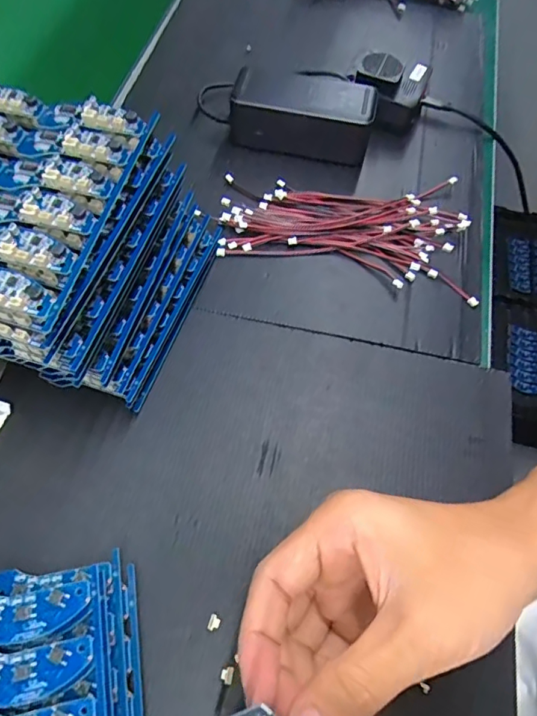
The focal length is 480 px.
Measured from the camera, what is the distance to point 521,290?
1087 mm

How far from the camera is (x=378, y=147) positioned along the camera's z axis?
1.500 feet

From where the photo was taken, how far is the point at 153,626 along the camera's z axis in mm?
274

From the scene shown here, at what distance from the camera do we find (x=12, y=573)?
0.274m

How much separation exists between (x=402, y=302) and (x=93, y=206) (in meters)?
0.240

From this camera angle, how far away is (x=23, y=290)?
230mm

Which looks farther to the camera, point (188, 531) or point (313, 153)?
point (313, 153)

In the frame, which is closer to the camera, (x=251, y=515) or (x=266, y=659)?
(x=266, y=659)

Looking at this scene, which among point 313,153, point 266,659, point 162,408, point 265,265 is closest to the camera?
point 266,659

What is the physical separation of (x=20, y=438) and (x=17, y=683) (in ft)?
0.478

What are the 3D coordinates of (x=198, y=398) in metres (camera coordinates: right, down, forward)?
(-0.049, 0.028, 0.340)

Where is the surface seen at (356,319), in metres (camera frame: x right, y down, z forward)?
(0.068, -0.030, 0.373)

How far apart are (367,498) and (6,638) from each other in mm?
197

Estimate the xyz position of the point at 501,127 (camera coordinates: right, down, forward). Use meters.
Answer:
(0.921, -0.913, 1.908)

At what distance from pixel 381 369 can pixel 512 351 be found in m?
0.794

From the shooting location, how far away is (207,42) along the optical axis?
1.735 ft

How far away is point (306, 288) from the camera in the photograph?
386 mm

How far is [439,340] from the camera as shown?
37.2 centimetres

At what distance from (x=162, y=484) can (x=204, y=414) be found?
55 mm

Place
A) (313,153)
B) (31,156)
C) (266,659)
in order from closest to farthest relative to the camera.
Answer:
(266,659) < (31,156) < (313,153)

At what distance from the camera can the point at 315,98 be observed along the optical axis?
1.370 feet

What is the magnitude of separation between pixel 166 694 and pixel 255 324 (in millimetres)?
241
